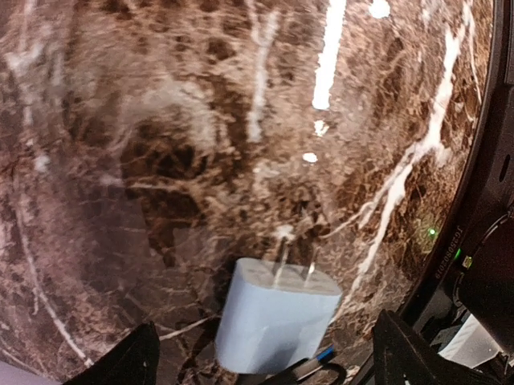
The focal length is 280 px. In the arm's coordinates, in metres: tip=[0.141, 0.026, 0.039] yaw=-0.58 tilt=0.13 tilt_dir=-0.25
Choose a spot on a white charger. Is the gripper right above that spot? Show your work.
White charger: at (281, 305)
Where the gripper would land: (256, 339)
Gap right in the image ≈ 0.009 m
Gap up in the image ≈ 0.014 m
Image right, in the arm's axes = (cos(yaw), sin(yaw)) = (cos(-0.58), sin(-0.58)) = (0.836, -0.548)
Image up, in the arm's axes = (-sin(yaw), cos(yaw)) = (0.548, 0.836)
Move = gap right × image right + gap up × image up = 0.009 × (0.836, -0.548) + 0.014 × (0.548, 0.836) = (0.015, 0.007) m
Target = tip + move = (0.141, 0.026) + (0.015, 0.007) = (0.156, 0.033) m
Length of the move = √(0.015² + 0.007²) = 0.017 m
Lined up (within 0.02 m)? 0.017 < 0.02, so yes
